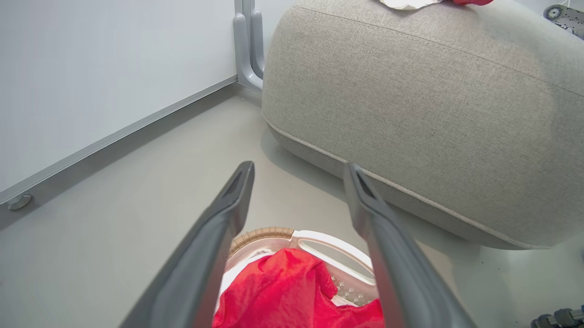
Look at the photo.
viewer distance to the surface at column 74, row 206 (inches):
15.4
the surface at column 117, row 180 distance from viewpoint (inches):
17.4
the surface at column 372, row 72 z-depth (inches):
11.7
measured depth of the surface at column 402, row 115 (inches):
11.9
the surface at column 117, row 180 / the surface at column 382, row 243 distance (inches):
21.0
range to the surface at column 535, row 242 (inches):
12.2
